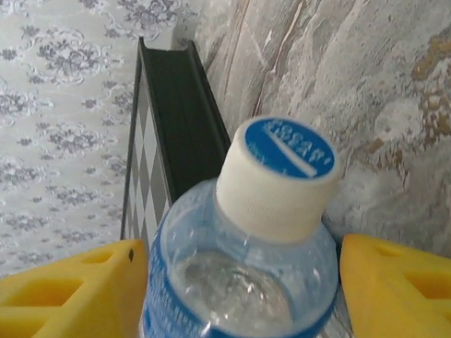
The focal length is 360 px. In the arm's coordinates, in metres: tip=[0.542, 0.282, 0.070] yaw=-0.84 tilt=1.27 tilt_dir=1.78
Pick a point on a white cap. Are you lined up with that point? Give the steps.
White cap: at (278, 178)
Spot straight below the gripper: (244, 255)
Gap right in the picture ≈ 0.012 m
Gap up in the picture ≈ 0.020 m
Picture right, in the arm's axes = (cos(yaw), sin(yaw)) = (cos(-0.84), sin(-0.84)) = (0.667, -0.745)
Picture up, in the arm's axes = (-sin(yaw), cos(yaw)) = (0.745, 0.667)
Move = gap right * picture right + gap up * picture up = 0.012 * (0.667, -0.745) + 0.020 * (0.745, 0.667) = (0.023, 0.004) m
New position = tip + move = (0.542, 0.282) + (0.023, 0.004) = (0.565, 0.286) m
Length of the move = sqrt(0.023^2 + 0.004^2) = 0.023 m
Lined up (within 0.02 m)? 0.023 >= 0.02, so no
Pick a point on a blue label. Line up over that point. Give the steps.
Blue label: at (285, 145)
Spot straight below the gripper: (244, 255)
Gap right in the picture ≈ 0.004 m
Gap up in the picture ≈ 0.027 m
Picture right, in the arm's axes = (cos(yaw), sin(yaw)) = (cos(-0.84), sin(-0.84)) = (0.667, -0.745)
Picture up, in the arm's axes = (-sin(yaw), cos(yaw)) = (0.745, 0.667)
Move = gap right * picture right + gap up * picture up = 0.004 * (0.667, -0.745) + 0.027 * (0.745, 0.667) = (0.023, 0.015) m
New position = tip + move = (0.542, 0.282) + (0.023, 0.015) = (0.565, 0.297) m
Length of the move = sqrt(0.023^2 + 0.015^2) = 0.027 m
Lined up to begin with (within 0.02 m)? 0.027 >= 0.02, so no
